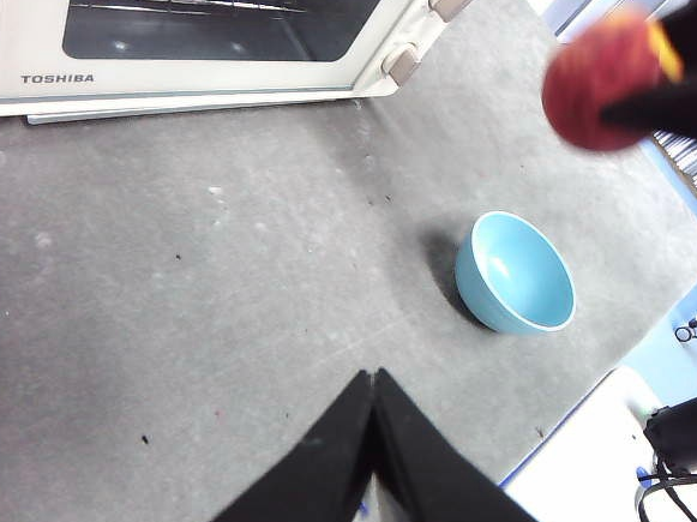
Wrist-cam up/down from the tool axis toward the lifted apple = Up
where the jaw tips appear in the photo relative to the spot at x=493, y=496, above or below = Above
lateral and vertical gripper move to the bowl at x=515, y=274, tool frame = Right 14.0 cm / down 14.0 cm
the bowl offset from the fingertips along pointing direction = 39.7 cm
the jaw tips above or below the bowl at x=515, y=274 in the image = Below
